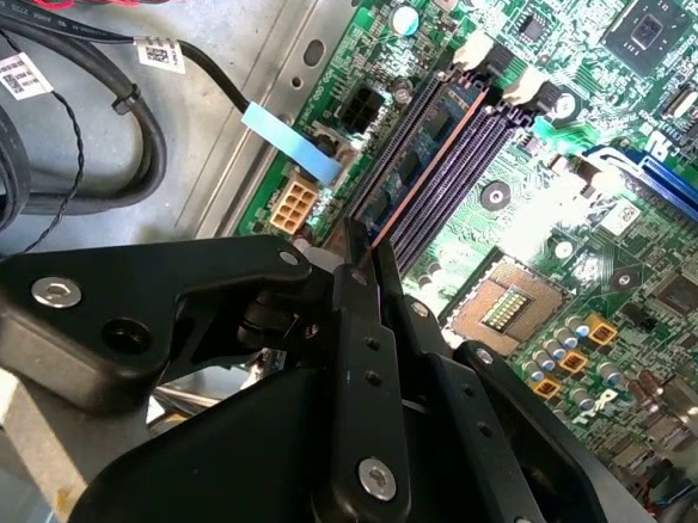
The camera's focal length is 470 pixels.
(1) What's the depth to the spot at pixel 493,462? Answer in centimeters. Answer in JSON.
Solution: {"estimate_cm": 7.3}
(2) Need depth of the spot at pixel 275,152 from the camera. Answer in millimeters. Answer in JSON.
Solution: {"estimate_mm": 176}
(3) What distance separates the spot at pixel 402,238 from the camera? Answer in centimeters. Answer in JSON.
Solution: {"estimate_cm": 18.3}
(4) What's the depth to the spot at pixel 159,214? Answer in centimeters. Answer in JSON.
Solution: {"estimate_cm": 19.2}
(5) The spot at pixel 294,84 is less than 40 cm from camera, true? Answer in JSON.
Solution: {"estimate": true}
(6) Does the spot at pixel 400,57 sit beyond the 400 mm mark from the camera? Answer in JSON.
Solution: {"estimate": false}
